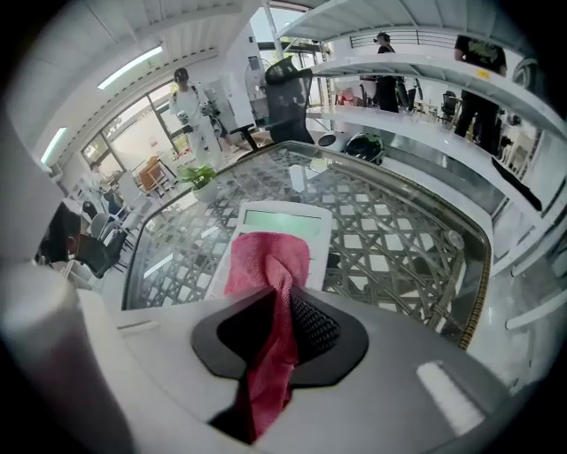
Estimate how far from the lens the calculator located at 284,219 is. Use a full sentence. From the look of it, the calculator located at 284,219 is 16 centimeters from the camera.
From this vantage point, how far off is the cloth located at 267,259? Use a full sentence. The photo places the cloth located at 267,259 at a depth of 12 centimeters.
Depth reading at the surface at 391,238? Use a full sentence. The surface at 391,238 lies at roughly 16 centimeters from the camera.
